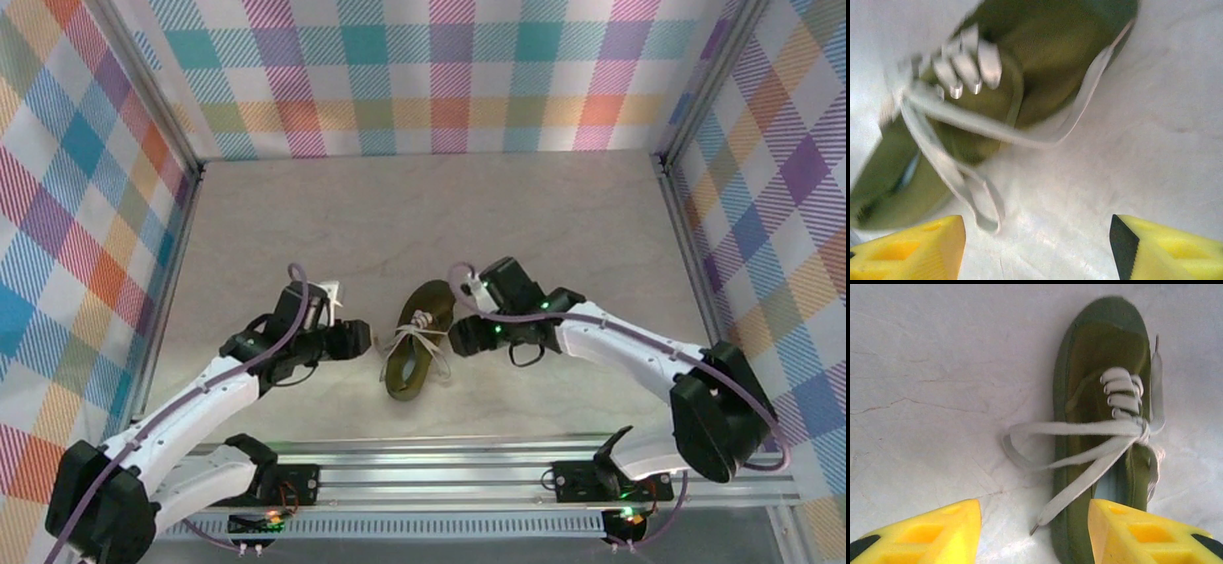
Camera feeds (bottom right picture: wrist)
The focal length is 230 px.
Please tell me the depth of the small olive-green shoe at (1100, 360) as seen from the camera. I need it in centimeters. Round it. Its depth is about 21 centimeters.
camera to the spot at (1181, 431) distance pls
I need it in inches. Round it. 12 inches from the camera.
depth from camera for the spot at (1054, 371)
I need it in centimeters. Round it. Approximately 22 centimeters.
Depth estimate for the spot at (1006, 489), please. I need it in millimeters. That's 190 millimeters.
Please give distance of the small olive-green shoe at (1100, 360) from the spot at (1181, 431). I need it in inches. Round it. Somewhere around 7 inches.
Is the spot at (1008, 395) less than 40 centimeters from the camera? Yes.
